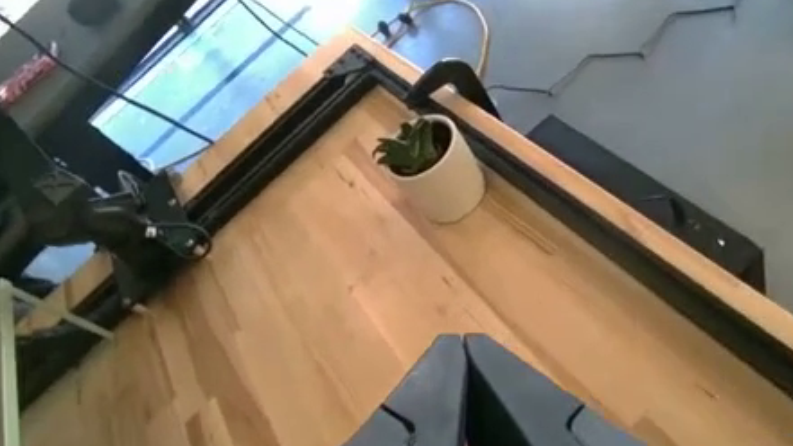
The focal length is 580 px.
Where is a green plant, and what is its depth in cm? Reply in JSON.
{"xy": [409, 151], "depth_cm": 52.9}
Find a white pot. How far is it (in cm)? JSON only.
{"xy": [445, 191], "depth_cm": 53.2}
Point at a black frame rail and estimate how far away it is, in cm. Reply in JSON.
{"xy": [356, 72], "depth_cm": 75.3}
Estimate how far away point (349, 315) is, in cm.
56.6
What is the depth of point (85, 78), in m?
0.899
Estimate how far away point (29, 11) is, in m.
1.156
